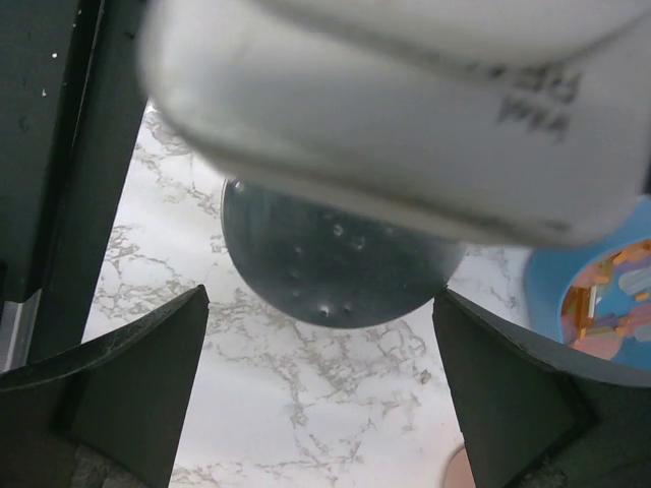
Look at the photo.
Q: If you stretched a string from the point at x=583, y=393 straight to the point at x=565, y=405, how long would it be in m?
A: ~0.006 metres
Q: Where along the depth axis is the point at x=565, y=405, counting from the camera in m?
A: ~0.067 metres
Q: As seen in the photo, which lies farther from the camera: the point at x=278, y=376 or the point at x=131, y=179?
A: the point at x=278, y=376
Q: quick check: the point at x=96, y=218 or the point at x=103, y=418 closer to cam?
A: the point at x=103, y=418
